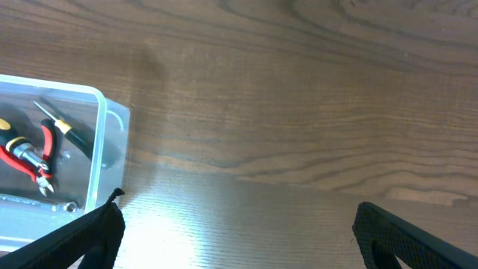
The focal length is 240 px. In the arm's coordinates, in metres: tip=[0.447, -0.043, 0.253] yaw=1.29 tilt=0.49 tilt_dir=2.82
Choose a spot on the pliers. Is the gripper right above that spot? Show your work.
Pliers: pixel (40, 175)
Going straight down, the gripper lands at: (234, 167)
Gap right in the image ≈ -0.271 m
Gap up in the image ≈ -0.010 m
Image right, in the arm's axes = (cos(yaw), sin(yaw)) = (cos(1.29), sin(1.29)) = (0.277, 0.961)
Image up, in the arm's axes = (-sin(yaw), cos(yaw)) = (-0.961, 0.277)
Move = gap right × image right + gap up × image up = -0.271 × (0.277, 0.961) + (-0.010) × (-0.961, 0.277) = (-0.065, -0.263) m
Target = tip + move = (0.447, -0.043) + (-0.065, -0.263) = (0.382, -0.306) m
Length of the move = √((-0.065)² + (-0.263)²) = 0.271 m
Lined up (within 0.02 m)? 0.271 ≥ 0.02, so no
